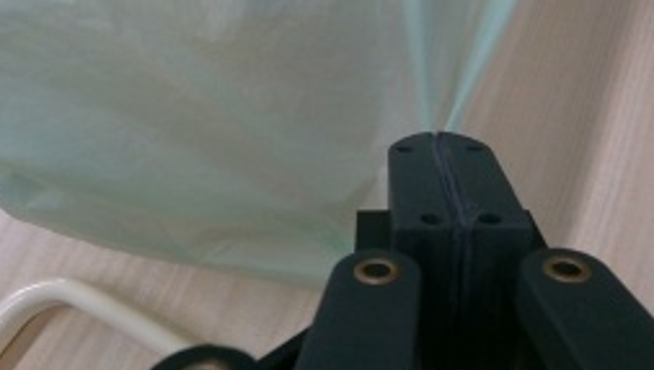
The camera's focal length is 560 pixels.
The surface at column 158, row 311 has a depth from the camera of 21.9 centimeters.
The surface at column 569, row 65 has a depth from the camera of 21.0 centimeters.
The surface at column 327, row 192 has a depth from the camera of 18.7 centimeters.
The surface at column 456, row 177 has a depth from the camera of 9.7 centimeters.
The surface at column 497, row 58 has a depth from the camera of 22.0 centimeters.
The surface at column 562, row 337 has a depth from the camera of 5.9 centimeters.
The surface at column 148, row 350 sits 21.4 centimeters from the camera.
The 3D distance between the surface at column 497, row 58 and the surface at column 456, row 177 comes to 14.1 centimeters.
